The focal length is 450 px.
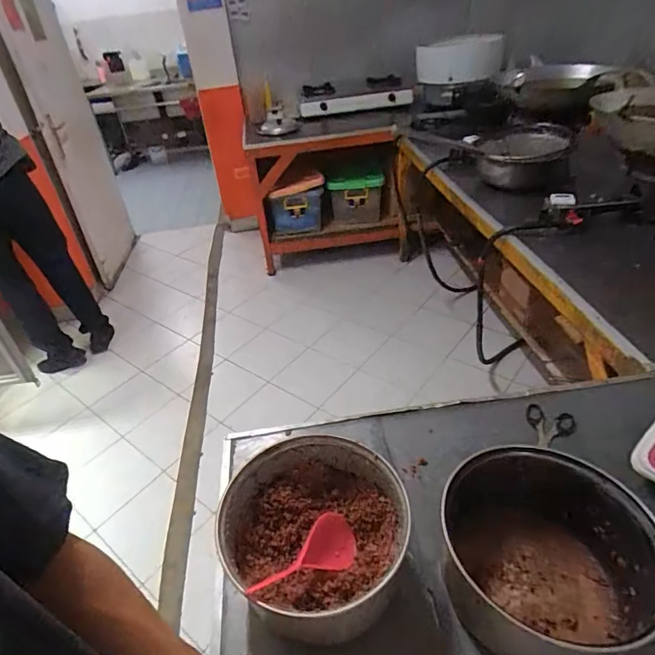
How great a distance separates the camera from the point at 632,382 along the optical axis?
0.839 metres

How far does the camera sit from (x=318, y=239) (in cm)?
273.9

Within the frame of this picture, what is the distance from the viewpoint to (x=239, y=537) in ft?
1.967

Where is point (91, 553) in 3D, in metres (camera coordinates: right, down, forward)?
(-0.218, 0.209, 0.402)

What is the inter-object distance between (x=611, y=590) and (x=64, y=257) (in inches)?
90.39

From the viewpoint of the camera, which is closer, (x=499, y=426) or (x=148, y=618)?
(x=148, y=618)

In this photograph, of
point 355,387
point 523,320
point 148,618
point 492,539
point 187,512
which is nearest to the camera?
point 148,618

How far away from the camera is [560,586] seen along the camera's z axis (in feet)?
1.887

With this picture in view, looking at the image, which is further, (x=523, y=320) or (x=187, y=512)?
(x=523, y=320)

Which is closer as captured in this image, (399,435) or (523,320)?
(399,435)

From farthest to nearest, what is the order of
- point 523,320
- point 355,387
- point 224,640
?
point 355,387, point 523,320, point 224,640

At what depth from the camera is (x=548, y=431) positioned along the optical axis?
770mm

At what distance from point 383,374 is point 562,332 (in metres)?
0.743

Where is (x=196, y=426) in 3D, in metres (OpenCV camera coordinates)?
(-0.563, 0.425, 1.904)

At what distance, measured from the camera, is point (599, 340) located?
99.6cm

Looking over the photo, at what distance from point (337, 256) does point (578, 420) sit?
6.950 ft

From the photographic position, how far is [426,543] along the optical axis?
63.8cm

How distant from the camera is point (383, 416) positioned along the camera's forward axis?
2.668 ft

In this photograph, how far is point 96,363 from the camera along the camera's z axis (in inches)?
87.75

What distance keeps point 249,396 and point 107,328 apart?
1.045 meters

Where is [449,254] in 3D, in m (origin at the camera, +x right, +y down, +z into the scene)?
(0.653, -0.393, 2.468)

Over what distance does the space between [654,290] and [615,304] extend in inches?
4.10

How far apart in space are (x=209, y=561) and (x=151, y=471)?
473 mm
